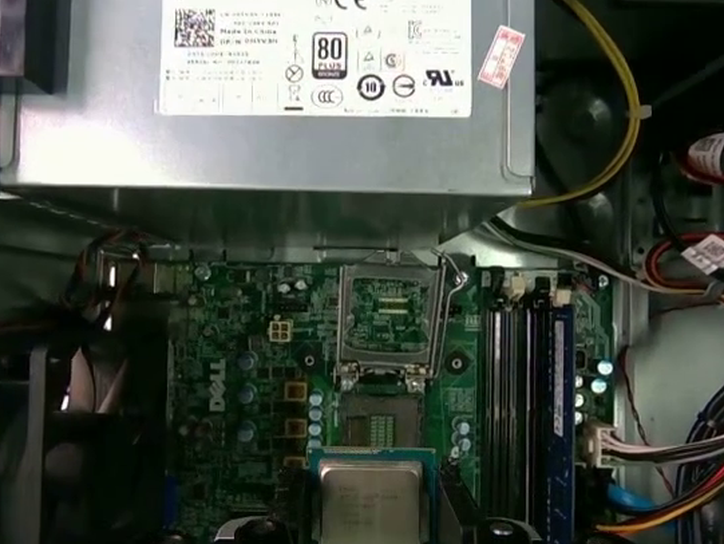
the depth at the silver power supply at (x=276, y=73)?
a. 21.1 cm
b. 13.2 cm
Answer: b
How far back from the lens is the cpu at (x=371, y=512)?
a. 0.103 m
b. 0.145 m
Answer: b
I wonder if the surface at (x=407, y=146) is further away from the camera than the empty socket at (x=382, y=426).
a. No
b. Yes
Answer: a
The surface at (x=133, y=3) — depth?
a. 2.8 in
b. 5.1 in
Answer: b
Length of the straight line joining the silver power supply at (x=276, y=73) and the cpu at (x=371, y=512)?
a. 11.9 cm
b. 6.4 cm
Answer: a
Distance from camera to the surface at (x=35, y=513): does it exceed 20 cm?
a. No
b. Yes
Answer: a
